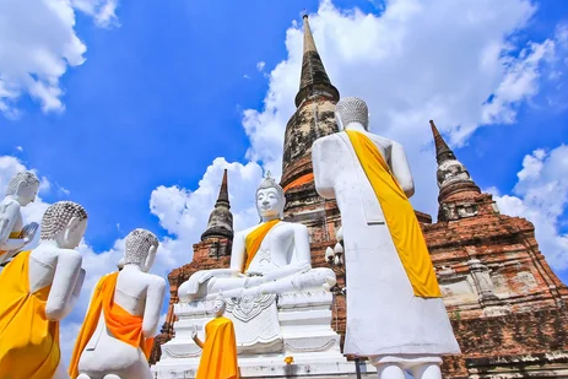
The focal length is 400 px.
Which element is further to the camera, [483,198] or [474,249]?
[483,198]

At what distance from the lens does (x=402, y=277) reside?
8.79ft

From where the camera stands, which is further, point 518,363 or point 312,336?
point 518,363

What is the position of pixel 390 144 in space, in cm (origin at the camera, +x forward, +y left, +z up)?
(365, -96, 41)

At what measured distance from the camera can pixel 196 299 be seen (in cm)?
559

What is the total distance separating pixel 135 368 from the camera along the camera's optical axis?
2.89 m

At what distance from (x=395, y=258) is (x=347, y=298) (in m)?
0.43

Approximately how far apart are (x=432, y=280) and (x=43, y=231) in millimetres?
2725

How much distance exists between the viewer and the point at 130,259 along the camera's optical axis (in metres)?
3.68

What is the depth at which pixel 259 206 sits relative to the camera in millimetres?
6425

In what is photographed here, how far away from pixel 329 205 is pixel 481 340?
837cm

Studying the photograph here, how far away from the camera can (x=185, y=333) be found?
207 inches

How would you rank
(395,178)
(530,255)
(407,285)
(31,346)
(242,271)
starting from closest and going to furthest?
(31,346) → (407,285) → (395,178) → (242,271) → (530,255)

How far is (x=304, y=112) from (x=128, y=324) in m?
20.2

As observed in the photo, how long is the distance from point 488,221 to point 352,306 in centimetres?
1236

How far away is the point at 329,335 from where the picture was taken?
4.54 m

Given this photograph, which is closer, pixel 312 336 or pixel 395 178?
pixel 395 178

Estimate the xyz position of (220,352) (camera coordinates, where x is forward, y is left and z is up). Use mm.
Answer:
(3934, 636, -1623)

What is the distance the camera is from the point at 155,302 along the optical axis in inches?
127

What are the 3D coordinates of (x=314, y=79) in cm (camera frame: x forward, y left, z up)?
(2473, -187, 678)

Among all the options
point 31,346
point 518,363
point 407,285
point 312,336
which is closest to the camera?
point 31,346

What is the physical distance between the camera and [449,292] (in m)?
12.5

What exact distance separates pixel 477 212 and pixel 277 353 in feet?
41.9
